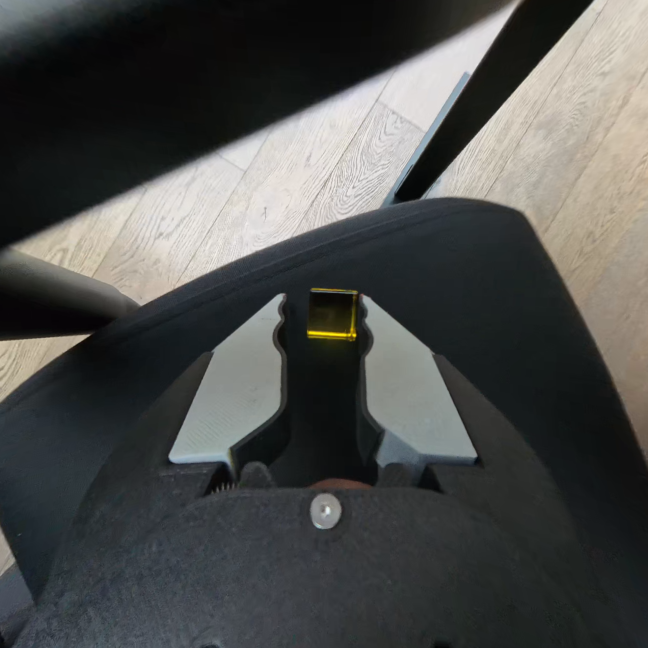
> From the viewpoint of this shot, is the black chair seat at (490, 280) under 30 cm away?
yes
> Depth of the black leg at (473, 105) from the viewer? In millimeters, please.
333 mm
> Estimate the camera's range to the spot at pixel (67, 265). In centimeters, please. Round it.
61 cm
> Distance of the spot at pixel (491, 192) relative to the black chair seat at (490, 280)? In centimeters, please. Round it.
62 cm
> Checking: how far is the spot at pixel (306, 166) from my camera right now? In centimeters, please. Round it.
63 cm
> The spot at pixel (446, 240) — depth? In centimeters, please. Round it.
16 cm
